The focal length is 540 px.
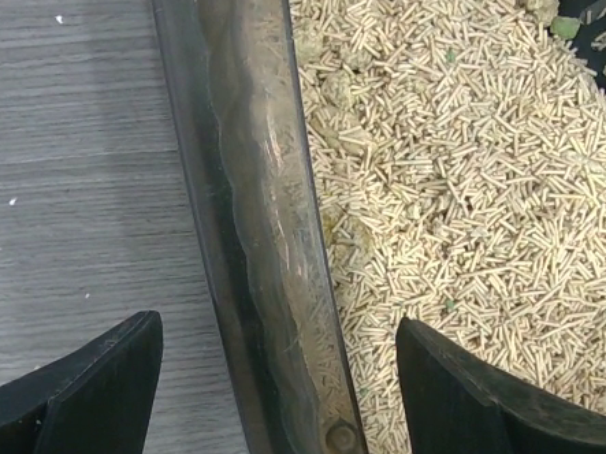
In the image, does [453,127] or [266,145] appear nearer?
[266,145]

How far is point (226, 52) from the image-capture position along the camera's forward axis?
0.122m

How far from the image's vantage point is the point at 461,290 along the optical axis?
0.197 meters

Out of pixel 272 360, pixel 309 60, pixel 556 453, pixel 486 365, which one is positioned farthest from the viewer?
pixel 309 60

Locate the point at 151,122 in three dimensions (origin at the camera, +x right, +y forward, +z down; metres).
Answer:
(-0.059, 0.207, -0.040)

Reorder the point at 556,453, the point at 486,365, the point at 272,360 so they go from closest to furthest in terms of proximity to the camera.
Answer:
1. the point at 556,453
2. the point at 486,365
3. the point at 272,360

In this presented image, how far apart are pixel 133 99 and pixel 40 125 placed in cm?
3.6

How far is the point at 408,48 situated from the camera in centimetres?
19.5

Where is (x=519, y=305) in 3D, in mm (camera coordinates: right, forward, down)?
(81, 200, 30)

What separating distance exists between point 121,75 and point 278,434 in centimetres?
14.9

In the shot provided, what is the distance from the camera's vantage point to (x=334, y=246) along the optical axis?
7.48 inches

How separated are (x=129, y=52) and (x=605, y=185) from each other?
0.189 metres

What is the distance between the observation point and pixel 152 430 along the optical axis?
195mm

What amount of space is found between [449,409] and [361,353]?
0.328 ft

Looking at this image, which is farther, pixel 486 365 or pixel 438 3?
pixel 438 3

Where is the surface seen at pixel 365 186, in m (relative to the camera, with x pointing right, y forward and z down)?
(0.022, 0.192, -0.014)

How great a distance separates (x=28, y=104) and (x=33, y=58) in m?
0.018

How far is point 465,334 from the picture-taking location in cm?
19.7

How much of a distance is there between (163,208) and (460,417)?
0.144 metres

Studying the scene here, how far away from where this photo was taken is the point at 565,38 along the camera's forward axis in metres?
0.212

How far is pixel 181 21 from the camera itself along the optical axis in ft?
0.429

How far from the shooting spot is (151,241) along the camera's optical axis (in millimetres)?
202

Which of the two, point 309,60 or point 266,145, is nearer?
point 266,145
